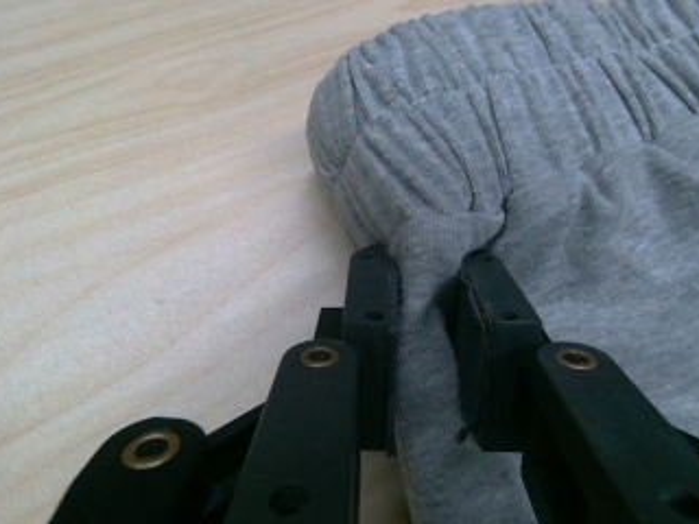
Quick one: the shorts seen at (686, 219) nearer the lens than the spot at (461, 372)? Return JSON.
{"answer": false}
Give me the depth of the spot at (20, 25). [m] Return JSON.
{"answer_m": 0.153}
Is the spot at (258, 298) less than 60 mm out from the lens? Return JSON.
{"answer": false}
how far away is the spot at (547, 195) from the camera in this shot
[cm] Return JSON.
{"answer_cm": 10.8}
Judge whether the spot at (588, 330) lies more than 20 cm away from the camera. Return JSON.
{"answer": false}
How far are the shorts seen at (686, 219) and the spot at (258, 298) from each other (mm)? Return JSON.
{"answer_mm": 110}
